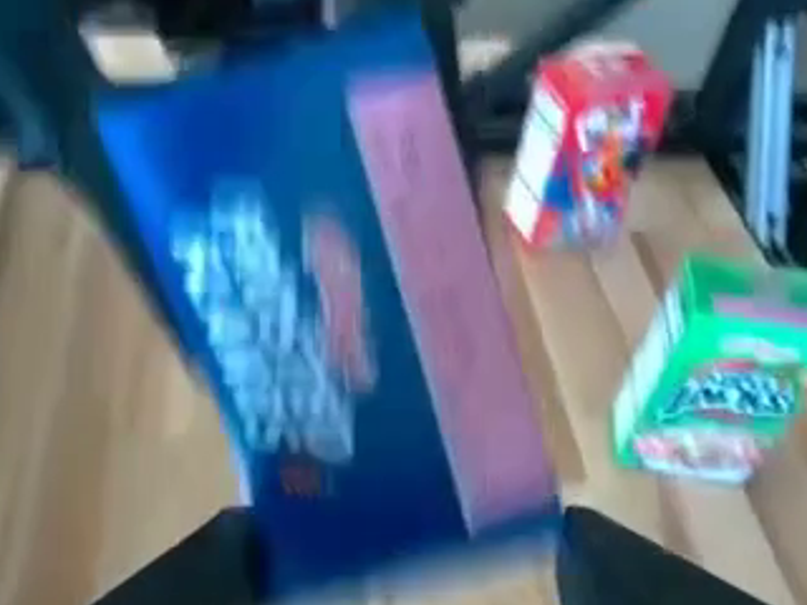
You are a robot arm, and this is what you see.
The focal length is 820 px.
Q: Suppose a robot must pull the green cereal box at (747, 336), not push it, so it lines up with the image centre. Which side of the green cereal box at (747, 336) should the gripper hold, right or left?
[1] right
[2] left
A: 2
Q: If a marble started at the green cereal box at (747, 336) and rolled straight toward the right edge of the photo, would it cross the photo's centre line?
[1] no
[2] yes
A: 1
